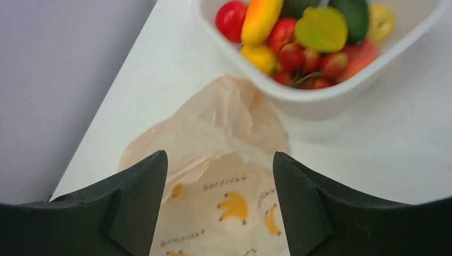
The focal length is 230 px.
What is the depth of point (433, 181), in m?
0.326
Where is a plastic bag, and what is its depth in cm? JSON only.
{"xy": [222, 136], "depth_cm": 26.6}
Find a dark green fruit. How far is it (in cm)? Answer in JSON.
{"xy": [358, 10], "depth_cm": 34.3}
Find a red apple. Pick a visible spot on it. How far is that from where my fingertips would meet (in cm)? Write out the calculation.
Where the fingertips would meet: at (219, 156), depth ≈ 14.9 cm
Red apple: at (281, 37), depth ≈ 39.1 cm
Ahead = object depth - fingertip depth = 39.1 - 14.9 = 24.2 cm
Right of the fingertips ≈ 10.1 cm
Down from the fingertips ≈ -17.2 cm
Total distance = √(ahead² + right² + down²) = √(24.2² + 10.1² + (-17.2)²) = 31.4 cm
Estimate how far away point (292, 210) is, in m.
0.106
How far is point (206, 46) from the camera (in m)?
0.586
